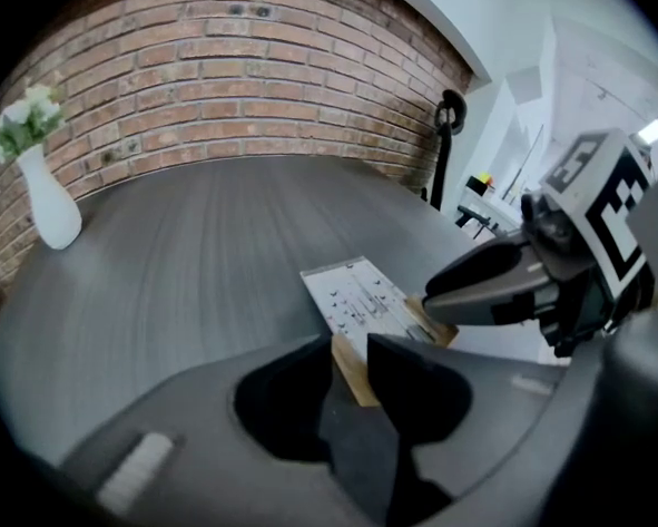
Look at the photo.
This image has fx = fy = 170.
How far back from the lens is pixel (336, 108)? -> Somewhere near 0.423 meters.
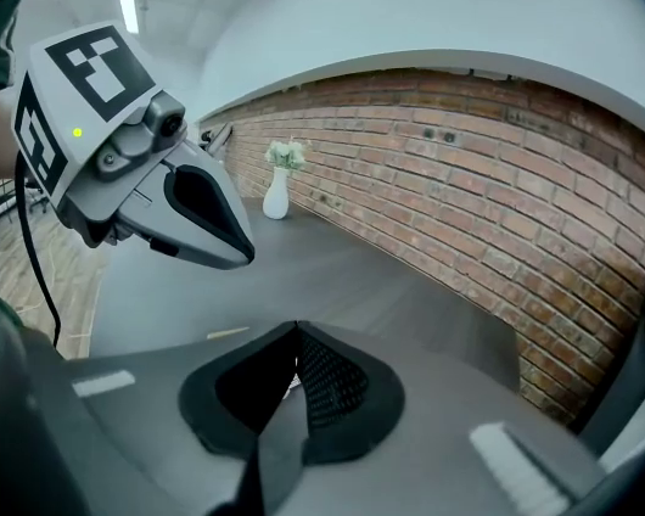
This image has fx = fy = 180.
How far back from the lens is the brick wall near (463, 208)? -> Somewhere near 0.467 meters.
